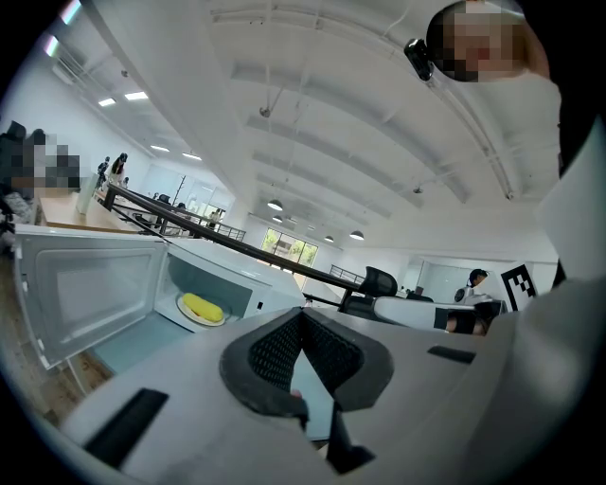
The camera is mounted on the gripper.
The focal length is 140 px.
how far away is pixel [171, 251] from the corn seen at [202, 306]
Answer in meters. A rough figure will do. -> 0.2 m
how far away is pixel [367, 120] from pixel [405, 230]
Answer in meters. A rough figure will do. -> 4.4 m
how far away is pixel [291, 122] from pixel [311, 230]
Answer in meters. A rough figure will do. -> 4.4 m
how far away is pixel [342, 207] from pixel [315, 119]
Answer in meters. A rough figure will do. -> 3.7 m
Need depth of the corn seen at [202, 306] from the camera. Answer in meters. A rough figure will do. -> 0.4 m
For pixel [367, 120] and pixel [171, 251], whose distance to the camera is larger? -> pixel [367, 120]
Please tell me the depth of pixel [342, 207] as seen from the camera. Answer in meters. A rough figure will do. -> 5.7 m
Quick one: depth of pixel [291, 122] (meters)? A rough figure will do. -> 2.8 m
